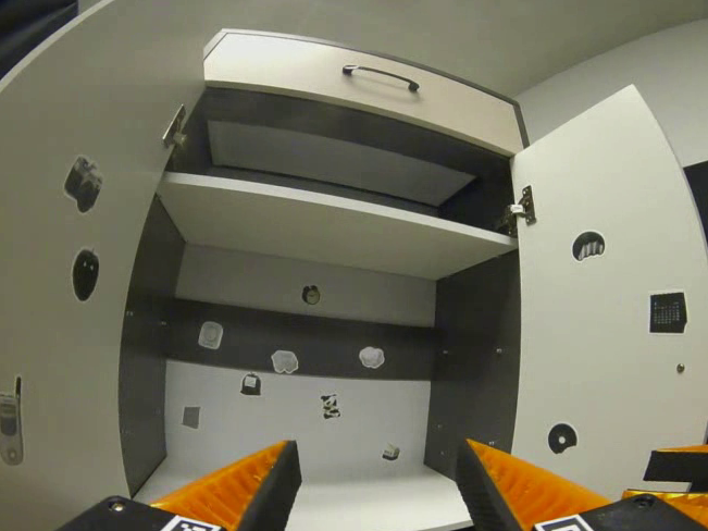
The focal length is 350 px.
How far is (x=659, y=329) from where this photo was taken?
8.36 inches

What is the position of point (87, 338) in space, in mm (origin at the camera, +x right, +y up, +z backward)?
(-193, -54, -191)

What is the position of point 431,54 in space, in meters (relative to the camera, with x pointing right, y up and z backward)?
(0.417, 1.407, -1.651)

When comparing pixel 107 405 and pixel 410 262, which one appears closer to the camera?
pixel 107 405

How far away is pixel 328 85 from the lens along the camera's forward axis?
0.413 m

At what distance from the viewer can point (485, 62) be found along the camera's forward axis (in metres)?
1.640

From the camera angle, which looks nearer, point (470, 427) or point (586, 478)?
point (586, 478)

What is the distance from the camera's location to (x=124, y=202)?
0.238m

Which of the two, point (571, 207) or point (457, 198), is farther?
point (457, 198)

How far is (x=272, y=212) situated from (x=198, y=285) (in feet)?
0.866

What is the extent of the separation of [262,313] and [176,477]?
34.9cm

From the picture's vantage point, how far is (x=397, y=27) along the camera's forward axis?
4.848ft

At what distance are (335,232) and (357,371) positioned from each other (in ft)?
1.044

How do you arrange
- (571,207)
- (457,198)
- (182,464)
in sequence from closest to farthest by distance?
(571,207) < (182,464) < (457,198)

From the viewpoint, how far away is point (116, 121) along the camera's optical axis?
188mm

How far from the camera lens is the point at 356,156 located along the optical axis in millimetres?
555

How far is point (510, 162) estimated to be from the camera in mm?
480

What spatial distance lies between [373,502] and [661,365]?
17.09 inches

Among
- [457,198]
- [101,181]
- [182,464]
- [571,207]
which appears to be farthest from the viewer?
[457,198]

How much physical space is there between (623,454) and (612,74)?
2.055 m

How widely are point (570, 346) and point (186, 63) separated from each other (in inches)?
21.01

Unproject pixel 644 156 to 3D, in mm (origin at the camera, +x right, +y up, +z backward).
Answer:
(291, 136, -246)

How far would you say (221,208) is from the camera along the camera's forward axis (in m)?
0.391
